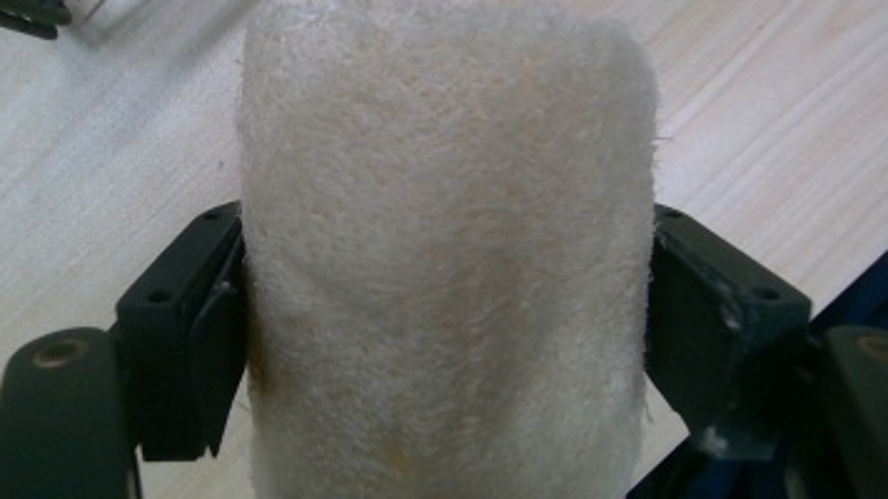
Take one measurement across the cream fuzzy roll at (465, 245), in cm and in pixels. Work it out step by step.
Physical size ≈ 5.8 cm
Edges: (248, 245), (649, 245)
Apparent size = 649 − 248 = 401 px
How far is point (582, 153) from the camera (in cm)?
7.0
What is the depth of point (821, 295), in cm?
17.3
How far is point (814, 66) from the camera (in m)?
0.158
